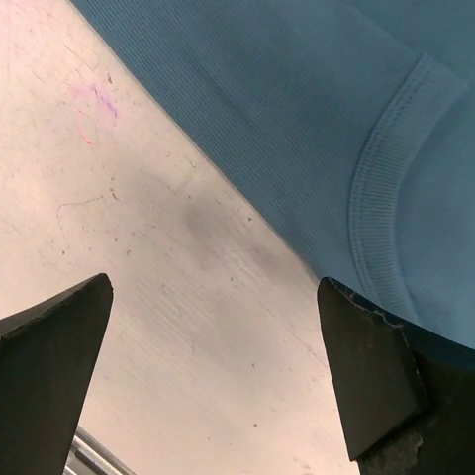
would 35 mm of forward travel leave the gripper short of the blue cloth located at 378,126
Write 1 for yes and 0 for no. 1
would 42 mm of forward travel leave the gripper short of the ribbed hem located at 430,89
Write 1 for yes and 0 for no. 1
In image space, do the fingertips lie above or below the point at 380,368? The fingertips appear above the point at 380,368 in the picture.
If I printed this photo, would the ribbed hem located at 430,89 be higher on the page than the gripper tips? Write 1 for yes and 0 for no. 1.
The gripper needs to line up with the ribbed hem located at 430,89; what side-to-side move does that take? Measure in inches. For the ribbed hem located at 430,89: 3.6 in right.
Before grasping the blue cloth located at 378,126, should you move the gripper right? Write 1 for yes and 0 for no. 1
